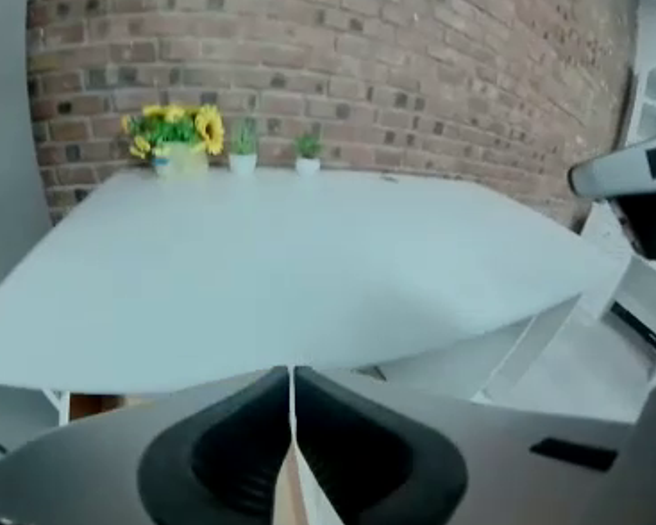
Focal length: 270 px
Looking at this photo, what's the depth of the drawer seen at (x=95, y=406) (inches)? 11.1 inches
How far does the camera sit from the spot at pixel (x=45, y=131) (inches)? 15.4 inches
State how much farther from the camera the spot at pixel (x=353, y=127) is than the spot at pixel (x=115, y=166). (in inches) 7.7 inches
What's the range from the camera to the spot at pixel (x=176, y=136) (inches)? 18.0 inches
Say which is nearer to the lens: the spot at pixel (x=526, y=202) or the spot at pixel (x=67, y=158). The spot at pixel (x=67, y=158)
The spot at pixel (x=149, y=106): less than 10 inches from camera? Nope
